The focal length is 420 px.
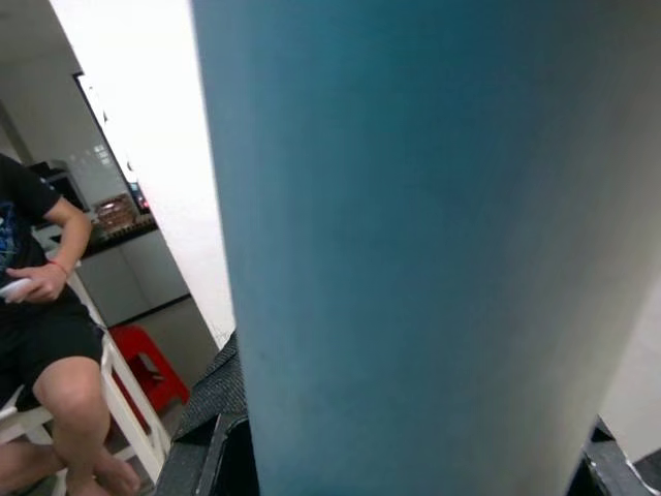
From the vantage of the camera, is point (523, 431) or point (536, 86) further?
point (523, 431)

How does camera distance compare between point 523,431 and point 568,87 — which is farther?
point 523,431

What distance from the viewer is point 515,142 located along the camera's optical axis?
39mm

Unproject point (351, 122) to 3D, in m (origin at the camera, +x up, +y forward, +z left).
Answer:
(0.012, 0.040, -0.002)

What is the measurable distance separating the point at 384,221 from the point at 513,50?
0.019 metres

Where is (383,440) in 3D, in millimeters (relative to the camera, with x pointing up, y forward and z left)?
(-28, 59, -7)

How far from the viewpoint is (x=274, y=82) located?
0.042 m

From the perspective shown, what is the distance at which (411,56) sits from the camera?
3.7 centimetres

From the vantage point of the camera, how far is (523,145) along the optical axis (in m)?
0.039

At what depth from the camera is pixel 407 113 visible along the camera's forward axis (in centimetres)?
3.8

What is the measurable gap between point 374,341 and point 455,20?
3.5 cm

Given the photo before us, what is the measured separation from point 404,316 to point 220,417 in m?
0.039

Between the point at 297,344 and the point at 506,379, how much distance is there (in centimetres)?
2.7

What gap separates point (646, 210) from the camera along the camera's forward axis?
0.045m

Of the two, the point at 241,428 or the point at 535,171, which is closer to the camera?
the point at 535,171

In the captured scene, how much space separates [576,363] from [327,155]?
44 mm

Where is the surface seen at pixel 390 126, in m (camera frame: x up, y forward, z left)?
(0.011, 0.039, -0.006)

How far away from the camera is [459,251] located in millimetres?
42

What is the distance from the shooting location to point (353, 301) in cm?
4.7

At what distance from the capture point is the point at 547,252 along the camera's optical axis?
45 mm
